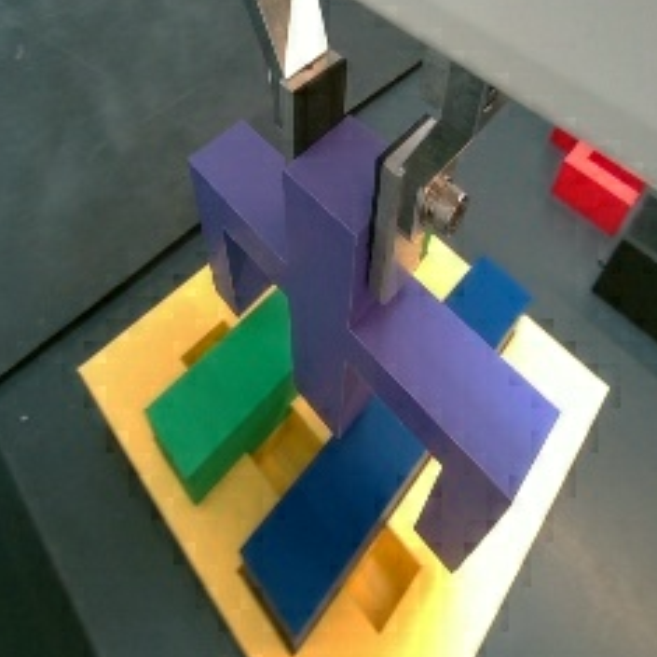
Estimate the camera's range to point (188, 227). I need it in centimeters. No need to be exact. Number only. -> 37
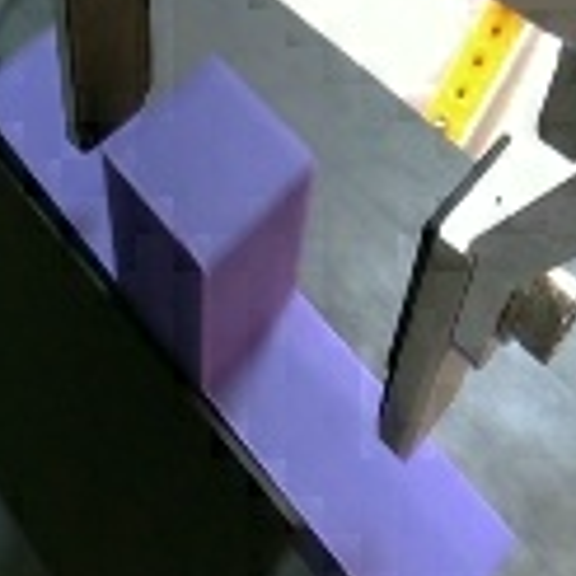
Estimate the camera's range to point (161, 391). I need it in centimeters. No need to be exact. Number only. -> 16
